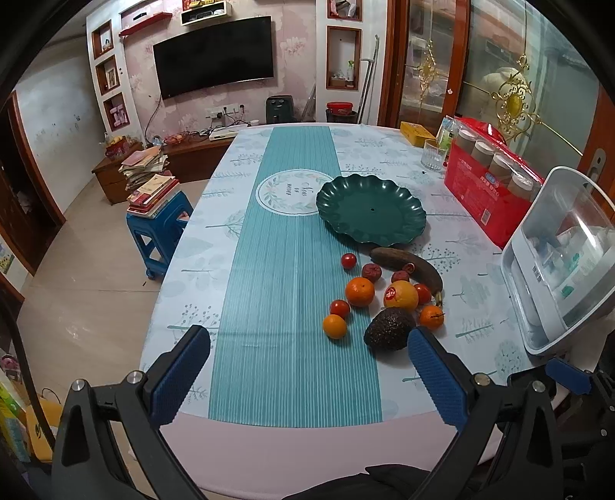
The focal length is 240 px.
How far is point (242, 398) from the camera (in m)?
0.269
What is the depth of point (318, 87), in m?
1.634
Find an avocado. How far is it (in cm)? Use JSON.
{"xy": [387, 332], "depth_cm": 28.0}
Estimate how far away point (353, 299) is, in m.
0.341
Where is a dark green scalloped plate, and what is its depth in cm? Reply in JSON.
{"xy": [370, 209], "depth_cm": 50.2}
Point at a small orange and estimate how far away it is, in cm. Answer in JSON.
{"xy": [359, 292], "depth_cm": 33.7}
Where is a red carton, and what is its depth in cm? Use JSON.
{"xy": [494, 207], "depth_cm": 41.3}
